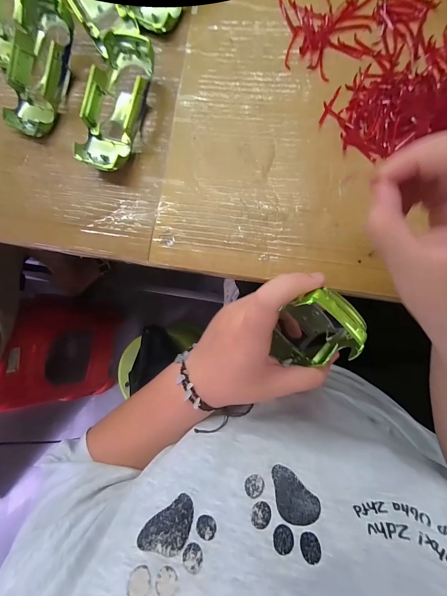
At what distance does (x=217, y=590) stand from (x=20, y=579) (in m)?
0.128

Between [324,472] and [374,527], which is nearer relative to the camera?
[374,527]

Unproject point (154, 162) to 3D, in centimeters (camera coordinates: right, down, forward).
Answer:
(-7.5, -14.7, 29.1)

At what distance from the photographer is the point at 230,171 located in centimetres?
27.9

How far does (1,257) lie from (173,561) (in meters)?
0.684

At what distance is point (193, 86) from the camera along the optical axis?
0.945 ft

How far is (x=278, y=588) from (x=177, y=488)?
0.083 metres

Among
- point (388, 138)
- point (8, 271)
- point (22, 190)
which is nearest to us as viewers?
point (388, 138)

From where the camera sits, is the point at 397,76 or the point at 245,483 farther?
the point at 397,76

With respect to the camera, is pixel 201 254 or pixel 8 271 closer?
pixel 201 254

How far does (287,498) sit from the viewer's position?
20.7cm

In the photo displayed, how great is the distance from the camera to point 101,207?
0.291 meters

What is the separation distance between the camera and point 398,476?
22.8 cm

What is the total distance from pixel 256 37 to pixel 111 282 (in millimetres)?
821

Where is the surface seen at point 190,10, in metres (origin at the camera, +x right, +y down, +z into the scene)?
(-0.036, -0.318, 0.295)

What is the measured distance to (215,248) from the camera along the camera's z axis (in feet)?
0.892

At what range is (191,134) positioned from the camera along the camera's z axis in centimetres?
28.6

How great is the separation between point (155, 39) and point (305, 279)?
0.333 meters

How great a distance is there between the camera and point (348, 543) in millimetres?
190

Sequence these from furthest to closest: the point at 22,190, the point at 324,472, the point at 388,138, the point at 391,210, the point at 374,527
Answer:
the point at 22,190
the point at 388,138
the point at 324,472
the point at 374,527
the point at 391,210

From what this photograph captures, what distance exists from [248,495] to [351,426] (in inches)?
5.63

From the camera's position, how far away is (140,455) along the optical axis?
254 mm

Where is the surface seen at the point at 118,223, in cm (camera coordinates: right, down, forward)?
(-11.4, -8.1, 29.0)
